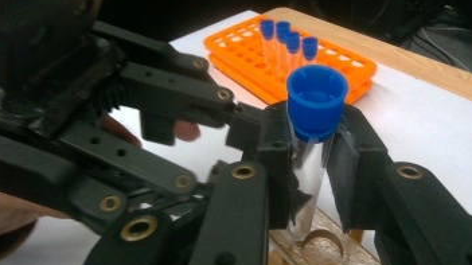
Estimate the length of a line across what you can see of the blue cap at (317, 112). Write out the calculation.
Real size ≈ 2.0 cm
Opposite edges: (317, 65), (317, 140)
Size in the image = 140 - 65 = 75 px
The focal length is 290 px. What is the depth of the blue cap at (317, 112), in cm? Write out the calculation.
Distance = focal length · real size / size in the image = 290 · 2.0 / 75 = 7.7 cm
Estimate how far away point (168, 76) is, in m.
0.136
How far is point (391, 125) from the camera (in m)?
0.351
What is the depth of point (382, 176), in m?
0.070
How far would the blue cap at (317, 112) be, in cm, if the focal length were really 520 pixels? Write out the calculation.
Distance = focal length · real size / size in the image = 520 · 2.0 / 75 = 13.9 cm
